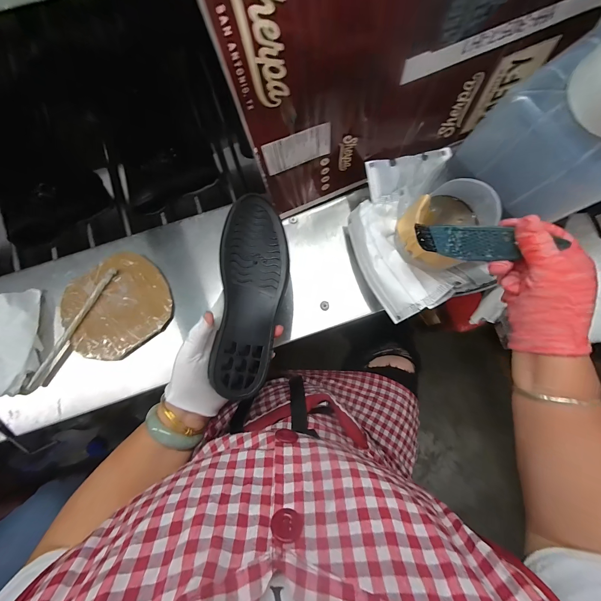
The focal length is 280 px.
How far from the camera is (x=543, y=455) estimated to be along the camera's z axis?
0.260 meters

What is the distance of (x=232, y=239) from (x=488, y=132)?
30.1cm

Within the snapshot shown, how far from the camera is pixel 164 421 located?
30.8 centimetres

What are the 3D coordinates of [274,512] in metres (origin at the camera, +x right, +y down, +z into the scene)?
(-0.021, 0.168, 0.219)

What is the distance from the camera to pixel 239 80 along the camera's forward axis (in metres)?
0.240

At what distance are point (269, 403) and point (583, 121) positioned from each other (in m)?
0.475

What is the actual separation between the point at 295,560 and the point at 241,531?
44mm

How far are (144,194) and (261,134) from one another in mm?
263

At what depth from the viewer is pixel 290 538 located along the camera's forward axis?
203mm

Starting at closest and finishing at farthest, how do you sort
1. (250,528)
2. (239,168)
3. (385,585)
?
(385,585), (250,528), (239,168)

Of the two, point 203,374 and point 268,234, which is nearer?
point 203,374

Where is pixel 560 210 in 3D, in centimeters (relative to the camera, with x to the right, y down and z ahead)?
(26.0, -9.0, 27.6)

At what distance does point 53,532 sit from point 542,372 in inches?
20.44

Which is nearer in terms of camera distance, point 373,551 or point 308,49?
point 373,551

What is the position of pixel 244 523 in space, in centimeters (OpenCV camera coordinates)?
(-4.2, 16.9, 20.9)

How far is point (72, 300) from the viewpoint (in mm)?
406

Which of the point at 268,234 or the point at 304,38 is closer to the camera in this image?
the point at 304,38

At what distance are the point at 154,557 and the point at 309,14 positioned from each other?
16.24 inches

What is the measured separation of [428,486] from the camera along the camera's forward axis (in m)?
1.012

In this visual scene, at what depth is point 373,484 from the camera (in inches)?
9.31

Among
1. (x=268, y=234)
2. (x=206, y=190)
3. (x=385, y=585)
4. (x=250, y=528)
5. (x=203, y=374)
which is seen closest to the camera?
(x=385, y=585)

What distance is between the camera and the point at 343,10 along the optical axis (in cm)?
21.8

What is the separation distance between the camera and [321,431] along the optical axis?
389 millimetres
